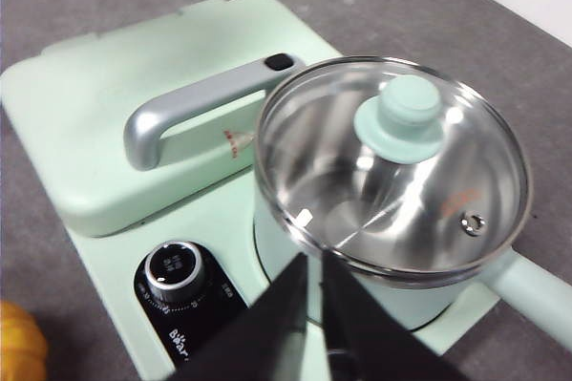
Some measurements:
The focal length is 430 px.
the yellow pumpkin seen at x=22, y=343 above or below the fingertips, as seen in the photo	Below.
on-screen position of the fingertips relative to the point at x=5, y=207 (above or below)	Below.
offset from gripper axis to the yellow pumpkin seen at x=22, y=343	Left: 6 in, down: 4 in.
